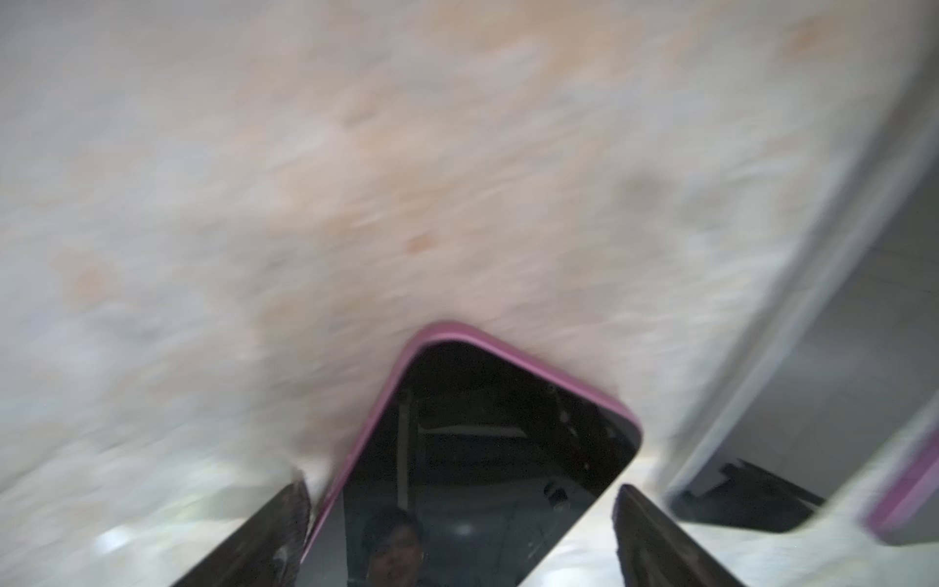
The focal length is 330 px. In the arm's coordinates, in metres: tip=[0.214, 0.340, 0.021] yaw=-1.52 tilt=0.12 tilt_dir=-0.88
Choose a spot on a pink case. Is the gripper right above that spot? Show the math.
Pink case: at (441, 331)
Where the gripper would land: (447, 493)
Error right in the picture ≈ -0.001 m
Error up in the picture ≈ 0.049 m
Picture right, in the arm's axes = (cos(yaw), sin(yaw)) = (cos(-1.52), sin(-1.52)) = (0.051, -0.999)
Picture up, in the arm's axes = (-sin(yaw), cos(yaw)) = (0.999, 0.051)
Move = error right × picture right + error up × picture up = -0.001 × (0.051, -0.999) + 0.049 × (0.999, 0.051) = (0.049, 0.003) m
Goal = tip + move = (0.214, 0.340) + (0.049, 0.003) = (0.263, 0.343) m
Length of the move = √(0.049² + 0.003²) = 0.049 m
Lined up (within 0.02 m)? 0.049 ≥ 0.02, so no
